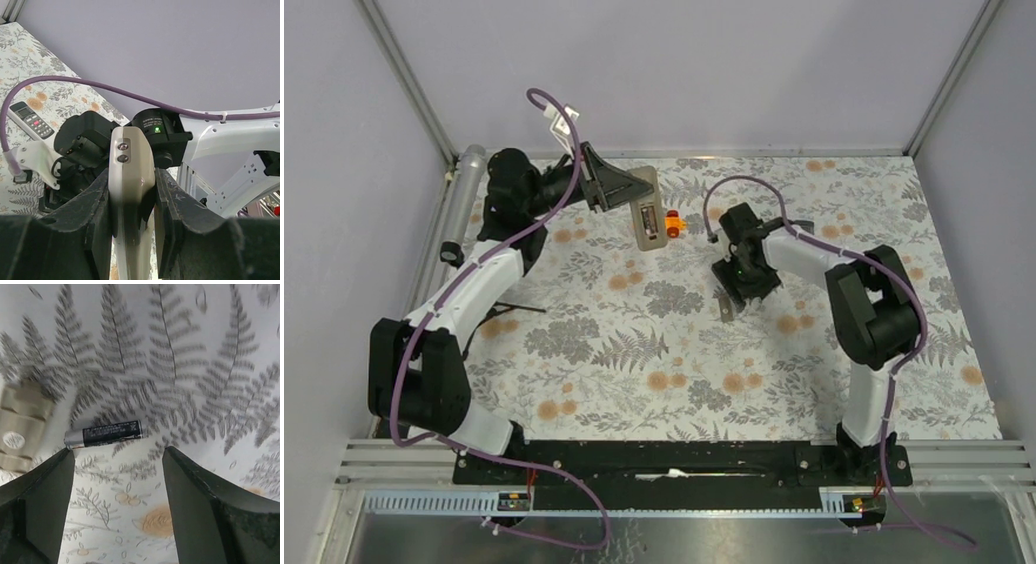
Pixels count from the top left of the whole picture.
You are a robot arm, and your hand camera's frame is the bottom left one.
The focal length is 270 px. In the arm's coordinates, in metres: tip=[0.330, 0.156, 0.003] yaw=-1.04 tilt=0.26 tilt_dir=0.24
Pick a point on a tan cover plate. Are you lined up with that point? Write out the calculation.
Tan cover plate: at (18, 427)
Where the gripper would land: (117, 448)
Gap right in the picture ≈ -0.050 m
Gap up in the picture ≈ 0.020 m
Picture right, in the arm's axes = (cos(yaw), sin(yaw)) = (cos(-1.04), sin(-1.04)) = (0.506, -0.862)
Picture up, in the arm's axes = (-sin(yaw), cos(yaw)) = (0.862, 0.506)
Move = gap right × picture right + gap up × picture up = -0.050 × (0.506, -0.862) + 0.020 × (0.862, 0.506) = (-0.008, 0.053) m
New position = tip + move = (0.330, 0.156) + (-0.008, 0.053) = (0.322, 0.209) m
Distance to move = √((-0.008)² + 0.053²) = 0.054 m
Lined up (within 0.02 m)? 0.054 ≥ 0.02, so no
